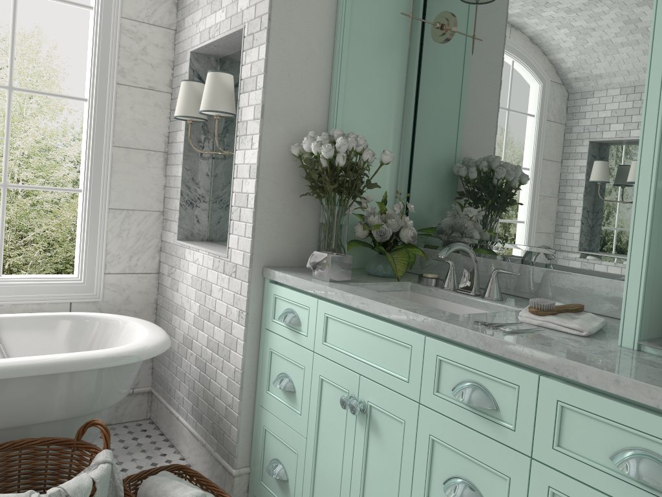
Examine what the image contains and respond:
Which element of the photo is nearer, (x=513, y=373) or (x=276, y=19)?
(x=513, y=373)

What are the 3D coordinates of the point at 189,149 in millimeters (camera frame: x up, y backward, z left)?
(436, -3327, 824)

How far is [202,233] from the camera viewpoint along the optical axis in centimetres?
341

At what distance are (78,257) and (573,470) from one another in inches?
112

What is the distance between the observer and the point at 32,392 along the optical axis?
2.27 meters

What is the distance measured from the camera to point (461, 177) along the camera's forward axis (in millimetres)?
2613

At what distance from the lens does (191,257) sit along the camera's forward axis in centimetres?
315

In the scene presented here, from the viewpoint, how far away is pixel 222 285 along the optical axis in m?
2.80

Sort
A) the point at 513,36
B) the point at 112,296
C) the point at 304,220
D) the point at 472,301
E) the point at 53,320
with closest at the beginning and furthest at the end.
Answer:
the point at 472,301 → the point at 513,36 → the point at 304,220 → the point at 53,320 → the point at 112,296

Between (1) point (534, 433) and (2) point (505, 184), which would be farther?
(2) point (505, 184)

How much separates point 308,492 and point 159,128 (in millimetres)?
2274

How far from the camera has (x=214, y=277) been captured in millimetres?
2883

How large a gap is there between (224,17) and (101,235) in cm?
145

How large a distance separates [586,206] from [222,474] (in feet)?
6.61

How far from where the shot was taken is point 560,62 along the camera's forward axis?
2224 millimetres

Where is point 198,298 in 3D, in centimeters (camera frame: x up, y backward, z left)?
(-39, -304, 71)

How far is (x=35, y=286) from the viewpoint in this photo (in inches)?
125

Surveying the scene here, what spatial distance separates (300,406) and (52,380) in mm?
1000

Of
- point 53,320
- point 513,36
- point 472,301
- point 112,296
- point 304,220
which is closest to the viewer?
point 472,301

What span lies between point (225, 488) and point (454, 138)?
195cm

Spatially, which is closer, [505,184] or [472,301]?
[472,301]

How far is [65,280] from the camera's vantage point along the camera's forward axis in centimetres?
326

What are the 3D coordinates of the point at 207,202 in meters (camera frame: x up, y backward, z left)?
(0.13, -3.42, 0.74)
